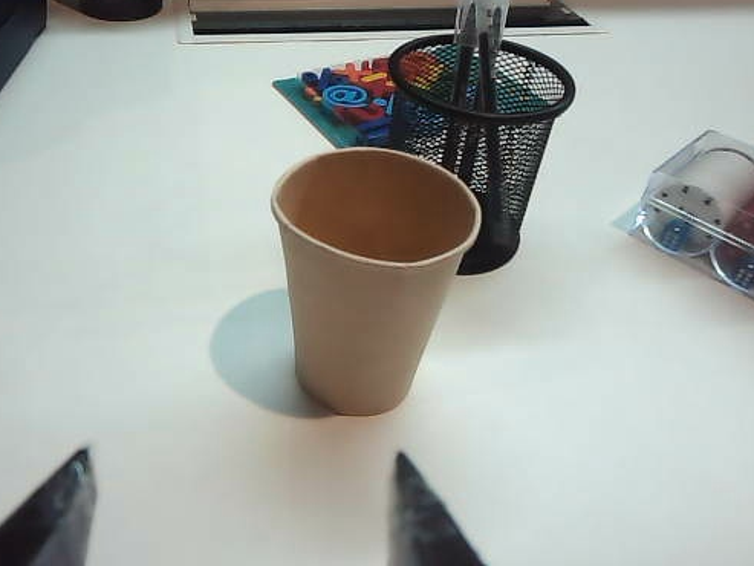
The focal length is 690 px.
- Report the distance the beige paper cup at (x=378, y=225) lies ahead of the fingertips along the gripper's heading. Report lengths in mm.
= 192
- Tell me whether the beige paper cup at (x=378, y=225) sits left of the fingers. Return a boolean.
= False
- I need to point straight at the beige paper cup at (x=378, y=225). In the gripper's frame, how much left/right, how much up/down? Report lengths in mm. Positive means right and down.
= (38, 75)
